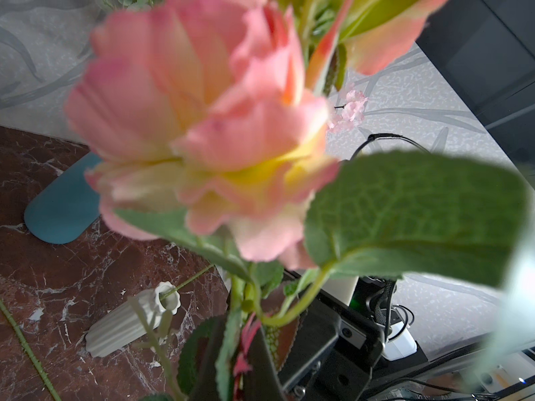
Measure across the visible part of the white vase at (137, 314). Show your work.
True size ≈ 18.6 cm
Edge pixels: (86, 345), (177, 292)
Apparent size = √((177 - 86)² + (345 - 292)²) = 105 px
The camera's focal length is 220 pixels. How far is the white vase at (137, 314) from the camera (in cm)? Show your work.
Distance = focal length · true size / apparent size = 220 · 18.6 / 105 = 39.0 cm
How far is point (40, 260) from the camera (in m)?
0.405
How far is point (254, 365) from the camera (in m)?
0.066
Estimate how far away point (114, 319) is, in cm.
37.6
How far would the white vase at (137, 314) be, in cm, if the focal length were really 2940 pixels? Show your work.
Distance = focal length · true size / apparent size = 2940 · 18.6 / 105 = 520.8 cm
